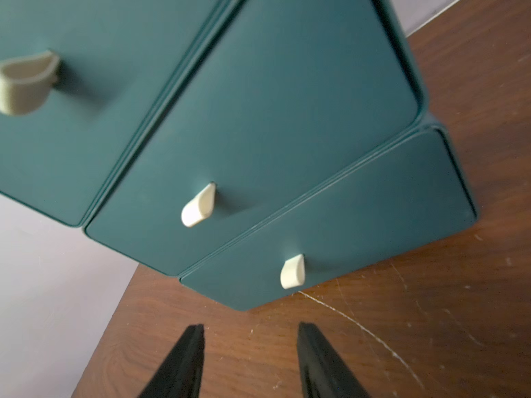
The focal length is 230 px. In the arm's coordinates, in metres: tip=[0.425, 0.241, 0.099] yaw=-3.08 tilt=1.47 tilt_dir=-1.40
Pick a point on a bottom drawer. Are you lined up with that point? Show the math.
Bottom drawer: pixel (364, 228)
Going straight down, the gripper lands at: (351, 393)
Offset right in the image ≈ 0.054 m
Offset up in the image ≈ 0.051 m
Image right, in the arm's axes = (cos(yaw), sin(yaw)) = (cos(-3.08), sin(-3.08)) = (-0.998, -0.062)
Image up, in the arm's axes = (-sin(yaw), cos(yaw)) = (0.062, -0.998)
Move = offset right · image right + offset up · image up = 0.054 · (-0.998, -0.062) + 0.051 · (0.062, -0.998) = (-0.051, -0.054) m
Target = tip + move = (0.425, 0.241) + (-0.051, -0.054) = (0.374, 0.187) m
Distance to move = √((-0.051)² + (-0.054)²) = 0.074 m
Lined up (within 0.02 m)? 0.074 ≥ 0.02, so no
